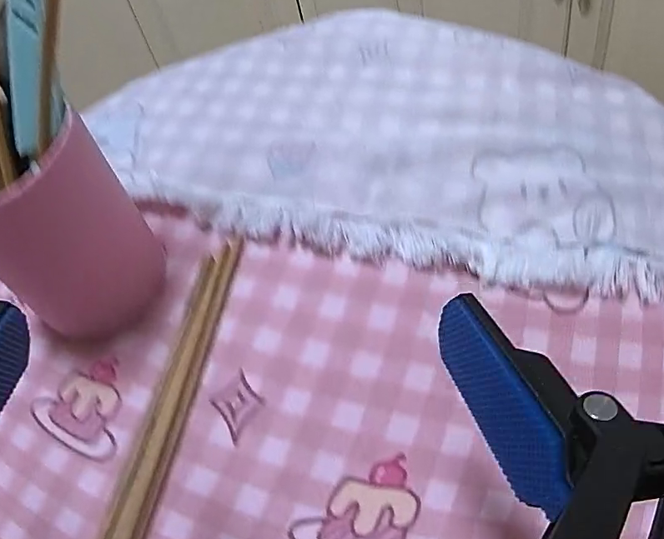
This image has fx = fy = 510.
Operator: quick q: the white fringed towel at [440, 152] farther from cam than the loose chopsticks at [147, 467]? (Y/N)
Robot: Y
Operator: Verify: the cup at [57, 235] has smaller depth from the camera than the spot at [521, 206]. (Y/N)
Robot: Y
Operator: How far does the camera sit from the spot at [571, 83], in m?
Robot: 0.292m
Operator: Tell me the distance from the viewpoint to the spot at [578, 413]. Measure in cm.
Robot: 7.9cm
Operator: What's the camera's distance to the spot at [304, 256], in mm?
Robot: 262mm
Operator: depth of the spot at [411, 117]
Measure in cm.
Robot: 29.8cm
